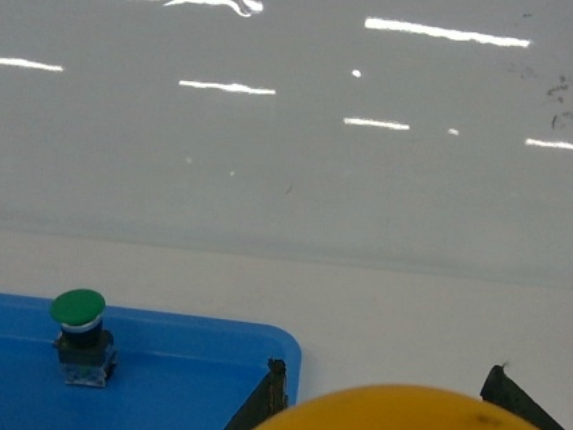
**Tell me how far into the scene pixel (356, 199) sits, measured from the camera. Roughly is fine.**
25 inches

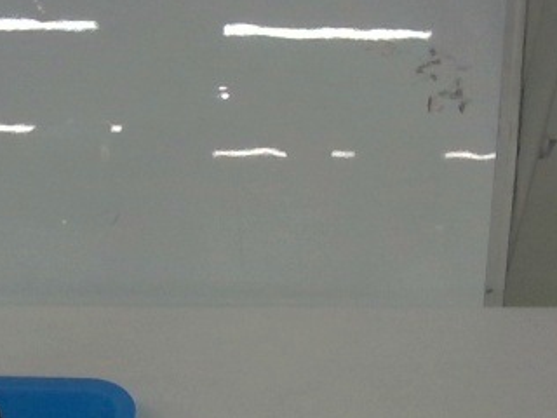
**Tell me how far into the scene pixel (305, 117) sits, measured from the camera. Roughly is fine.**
26 inches

